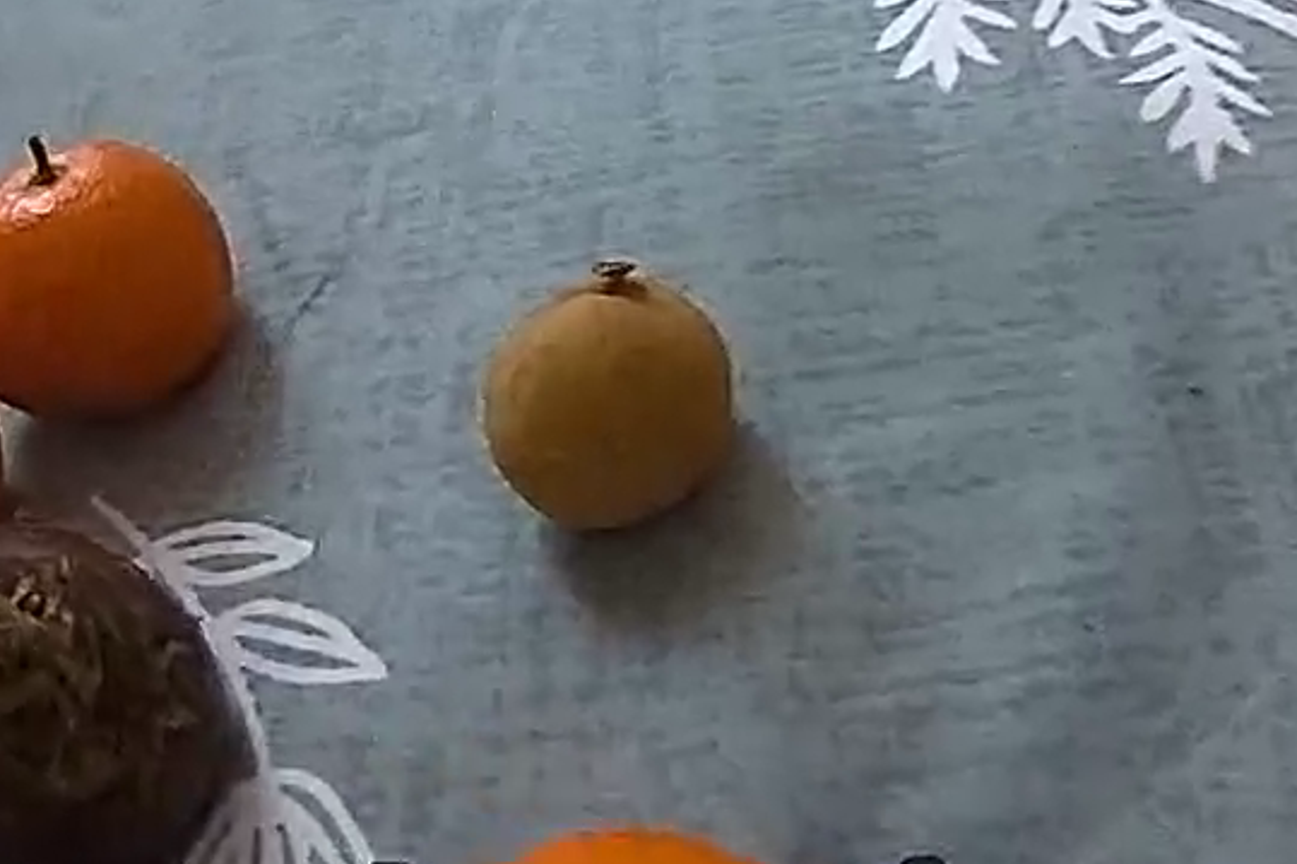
Query: A tool is carried from the tan round fruit at (612,400) straight over to the dark brown fruit at (34,720). Does it head left or right in the picture?
1: right
2: left
Result: 2
Query: To get the tan round fruit at (612,400) sliding toward the dark brown fruit at (34,720), which side of it do I hit, left or right, camera view?
1: left
2: right
Result: 2
